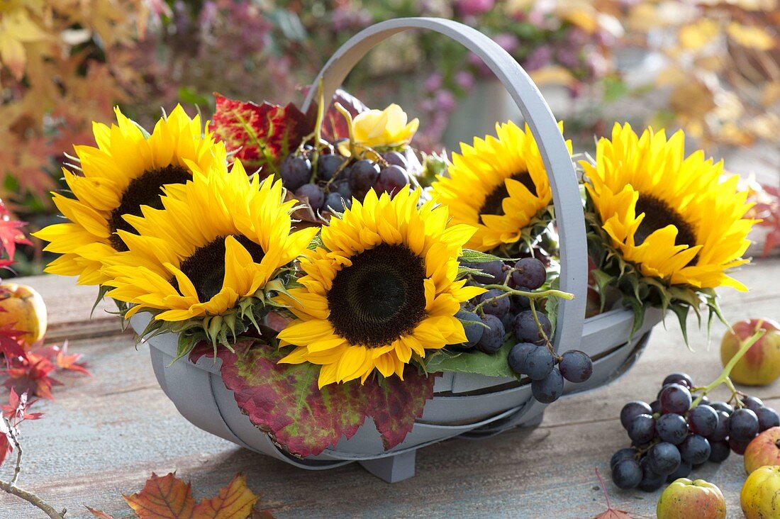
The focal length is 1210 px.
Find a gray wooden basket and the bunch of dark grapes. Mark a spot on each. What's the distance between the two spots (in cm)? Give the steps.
Gray wooden basket: pixel (450, 388), depth: about 79.2 cm
Bunch of dark grapes: pixel (520, 327), depth: about 80.3 cm
Difference in the image plane: about 6.1 cm
Depth difference = 80.3 - 79.2 = 1.1 cm
Distance = sqrt(difference in the image plane^2 + depth difference^2) = sqrt(6.1^2 + 1.1^2) = 6.2 cm
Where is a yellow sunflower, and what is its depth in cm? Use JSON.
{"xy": [205, 247], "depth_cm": 78.7}
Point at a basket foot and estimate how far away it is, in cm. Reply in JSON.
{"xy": [391, 466], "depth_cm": 84.5}
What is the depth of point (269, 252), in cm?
75.0
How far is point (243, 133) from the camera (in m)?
0.920
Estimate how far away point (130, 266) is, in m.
0.765
